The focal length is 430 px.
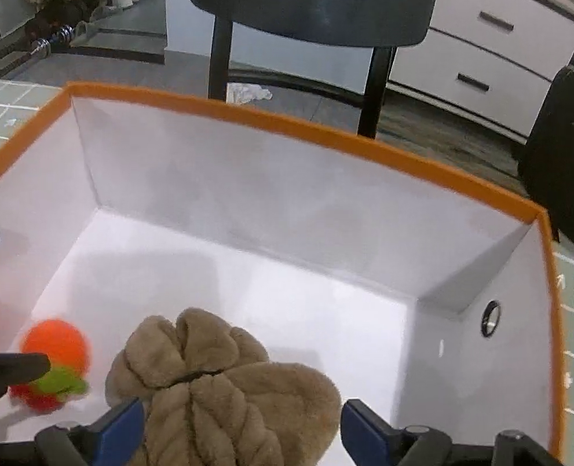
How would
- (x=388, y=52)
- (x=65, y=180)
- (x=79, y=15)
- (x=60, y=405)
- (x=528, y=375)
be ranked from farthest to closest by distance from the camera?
(x=79, y=15)
(x=388, y=52)
(x=65, y=180)
(x=60, y=405)
(x=528, y=375)

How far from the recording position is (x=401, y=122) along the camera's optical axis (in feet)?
5.92

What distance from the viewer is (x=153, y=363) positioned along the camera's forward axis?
7.57 inches

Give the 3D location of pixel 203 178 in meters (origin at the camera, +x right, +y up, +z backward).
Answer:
(-0.050, 0.034, -0.260)

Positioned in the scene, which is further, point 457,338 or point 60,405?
point 457,338

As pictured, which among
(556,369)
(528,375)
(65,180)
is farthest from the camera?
(65,180)

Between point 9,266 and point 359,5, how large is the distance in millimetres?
653

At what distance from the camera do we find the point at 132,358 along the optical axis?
0.20 m

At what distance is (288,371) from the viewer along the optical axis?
197 millimetres

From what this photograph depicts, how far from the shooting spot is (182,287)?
279mm

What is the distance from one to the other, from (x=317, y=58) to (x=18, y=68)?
4.999 feet

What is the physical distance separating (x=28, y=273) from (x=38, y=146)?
0.08m

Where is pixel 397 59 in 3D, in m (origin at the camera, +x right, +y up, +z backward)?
(0.465, 0.732, -1.672)

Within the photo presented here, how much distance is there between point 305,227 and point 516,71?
1667mm

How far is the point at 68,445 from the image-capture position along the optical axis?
71 millimetres

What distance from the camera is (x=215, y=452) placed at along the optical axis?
0.523 feet

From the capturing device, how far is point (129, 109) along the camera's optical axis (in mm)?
234

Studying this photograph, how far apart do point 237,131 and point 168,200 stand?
0.08 meters

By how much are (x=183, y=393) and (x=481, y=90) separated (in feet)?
5.93

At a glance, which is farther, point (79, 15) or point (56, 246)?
point (79, 15)

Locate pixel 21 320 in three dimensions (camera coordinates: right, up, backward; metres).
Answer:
(-0.174, -0.052, -0.241)

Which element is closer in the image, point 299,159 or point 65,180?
point 299,159

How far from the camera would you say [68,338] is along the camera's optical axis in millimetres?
206
